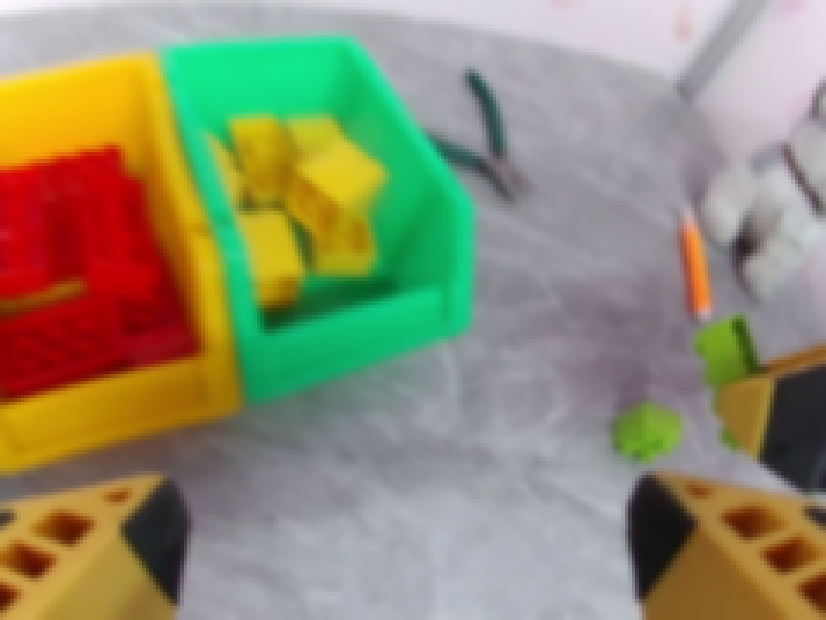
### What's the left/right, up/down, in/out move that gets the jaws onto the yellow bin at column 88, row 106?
Left by 171 millimeters; up by 49 millimeters; forward by 179 millimeters

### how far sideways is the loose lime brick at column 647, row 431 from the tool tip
Right by 135 millimeters

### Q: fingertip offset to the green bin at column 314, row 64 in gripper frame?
Left by 59 millimeters; up by 50 millimeters; forward by 252 millimeters

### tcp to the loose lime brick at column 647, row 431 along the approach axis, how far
131 millimeters

